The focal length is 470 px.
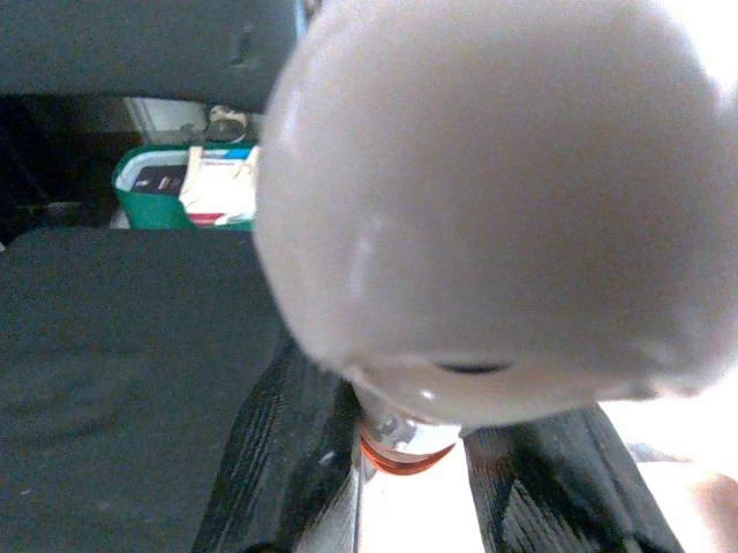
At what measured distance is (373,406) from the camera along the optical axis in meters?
0.07

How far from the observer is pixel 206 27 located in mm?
385

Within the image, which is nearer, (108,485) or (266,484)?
(266,484)

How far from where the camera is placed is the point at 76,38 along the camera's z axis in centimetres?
39.7

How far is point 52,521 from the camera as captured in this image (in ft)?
1.11

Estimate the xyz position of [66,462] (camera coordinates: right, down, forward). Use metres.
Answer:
(-0.240, 0.146, 0.368)

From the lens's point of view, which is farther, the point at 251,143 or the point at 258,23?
the point at 251,143

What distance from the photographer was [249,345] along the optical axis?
45.2cm

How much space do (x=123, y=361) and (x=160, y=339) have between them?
3.7 cm

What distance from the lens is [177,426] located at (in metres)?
0.39

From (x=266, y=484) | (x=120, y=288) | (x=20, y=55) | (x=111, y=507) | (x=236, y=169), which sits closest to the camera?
(x=266, y=484)

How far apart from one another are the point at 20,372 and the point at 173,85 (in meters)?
0.29

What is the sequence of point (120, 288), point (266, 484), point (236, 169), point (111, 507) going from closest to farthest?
point (266, 484) < point (111, 507) < point (120, 288) < point (236, 169)

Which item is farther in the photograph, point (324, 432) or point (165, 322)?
point (165, 322)

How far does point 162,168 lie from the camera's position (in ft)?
3.19

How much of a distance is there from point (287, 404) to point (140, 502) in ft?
1.19

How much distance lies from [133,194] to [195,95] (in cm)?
53.9

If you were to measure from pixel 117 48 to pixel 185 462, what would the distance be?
34.9cm

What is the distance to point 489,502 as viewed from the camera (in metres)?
0.07

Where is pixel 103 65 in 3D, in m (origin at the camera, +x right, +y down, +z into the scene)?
(-0.233, -0.184, 0.406)

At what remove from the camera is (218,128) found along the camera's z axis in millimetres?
1108

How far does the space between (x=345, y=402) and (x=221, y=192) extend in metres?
0.90

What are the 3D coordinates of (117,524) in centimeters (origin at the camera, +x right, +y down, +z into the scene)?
(-18.4, 17.9, 33.8)
